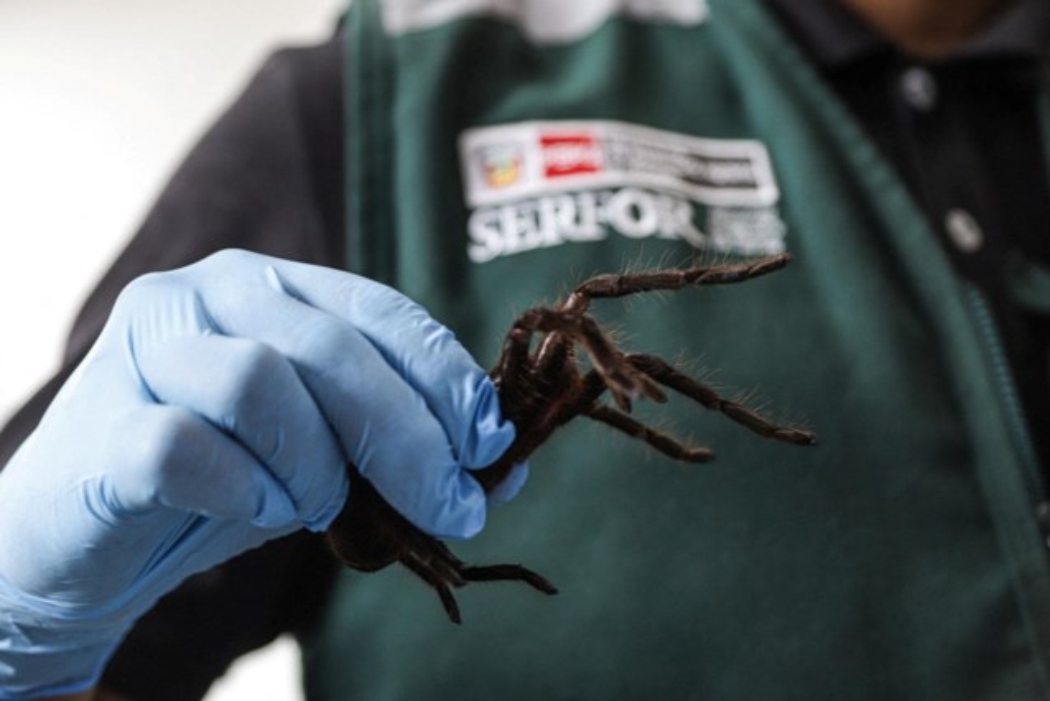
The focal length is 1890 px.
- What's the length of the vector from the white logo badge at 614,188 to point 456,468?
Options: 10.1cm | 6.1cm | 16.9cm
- 16.9cm
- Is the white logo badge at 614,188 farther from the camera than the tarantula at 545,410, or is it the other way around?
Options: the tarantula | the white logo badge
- the white logo badge
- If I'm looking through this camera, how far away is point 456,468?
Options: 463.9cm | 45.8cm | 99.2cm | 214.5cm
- 45.8cm
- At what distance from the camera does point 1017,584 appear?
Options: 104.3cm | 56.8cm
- 56.8cm
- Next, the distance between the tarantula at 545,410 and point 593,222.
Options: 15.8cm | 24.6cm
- 15.8cm
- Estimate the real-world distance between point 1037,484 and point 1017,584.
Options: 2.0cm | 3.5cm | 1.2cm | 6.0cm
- 3.5cm
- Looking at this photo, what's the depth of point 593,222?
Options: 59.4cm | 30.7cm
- 59.4cm
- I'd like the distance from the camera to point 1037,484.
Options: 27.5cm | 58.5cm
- 58.5cm
